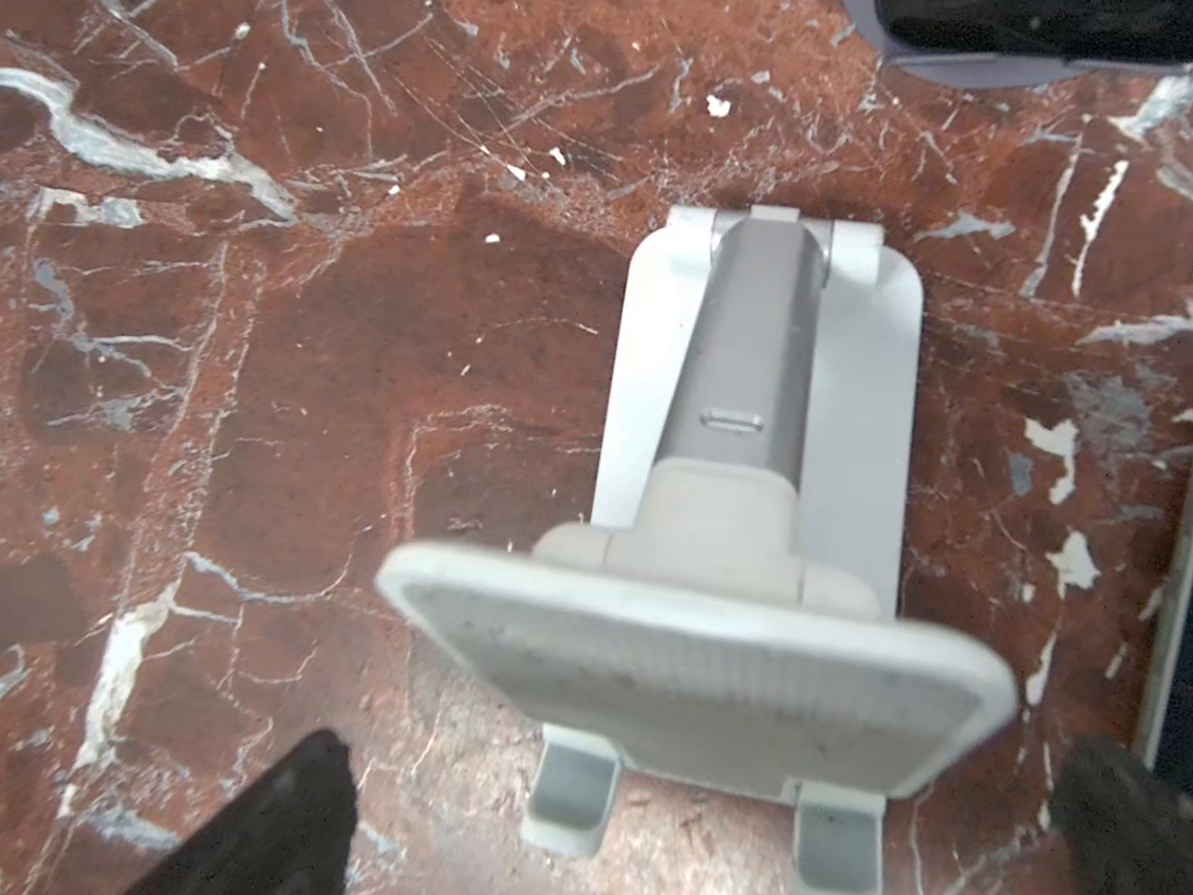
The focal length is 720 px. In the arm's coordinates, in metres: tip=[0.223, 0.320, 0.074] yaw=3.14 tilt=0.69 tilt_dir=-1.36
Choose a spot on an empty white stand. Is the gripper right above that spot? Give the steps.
Empty white stand: at (729, 399)
Where the gripper would land: (741, 669)
Error right in the image ≈ 0.005 m
Error up in the image ≈ 0.047 m
Image right, in the arm's axes = (cos(yaw), sin(yaw)) = (cos(3.14), sin(3.14)) = (-1.000, 0.002)
Image up, in the arm's axes = (-sin(yaw), cos(yaw)) = (-0.002, -1.000)
Move = error right × image right + error up × image up = 0.005 × (-1.000, 0.002) + 0.047 × (-0.002, -1.000) = (-0.005, -0.047) m
Goal = tip + move = (0.223, 0.320) + (-0.005, -0.047) = (0.218, 0.273) m
Length of the move = √((-0.005)² + (-0.047)²) = 0.047 m
Lined up (within 0.02 m)? 0.047 ≥ 0.02, so no
